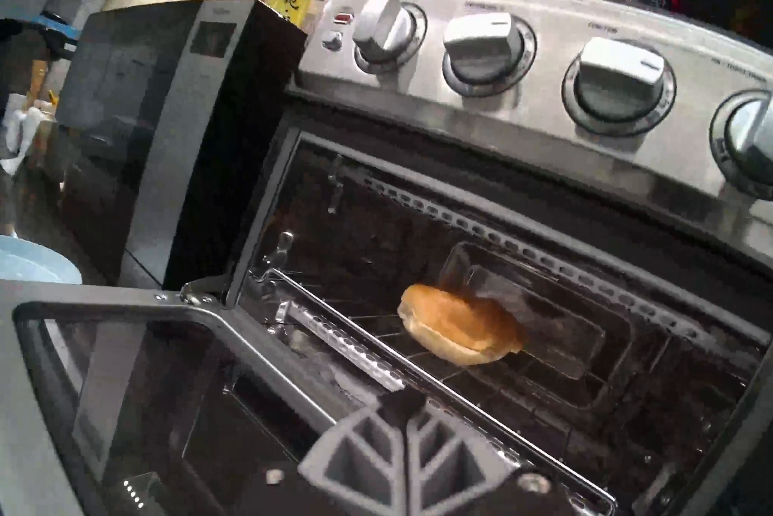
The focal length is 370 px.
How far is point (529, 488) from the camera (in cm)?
7.2
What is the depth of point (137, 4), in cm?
119.5
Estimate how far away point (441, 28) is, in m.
0.20
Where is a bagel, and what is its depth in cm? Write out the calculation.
Location: (456, 326)
Edges: (398, 315), (523, 344)
Apparent span = √((523 - 398)² + (344 - 315)²) = 128 px
Actual span ≈ 9.5 cm
Distance from the camera = focal length · actual span / apparent span = 370 · 9.5 / 128 = 27.5 cm
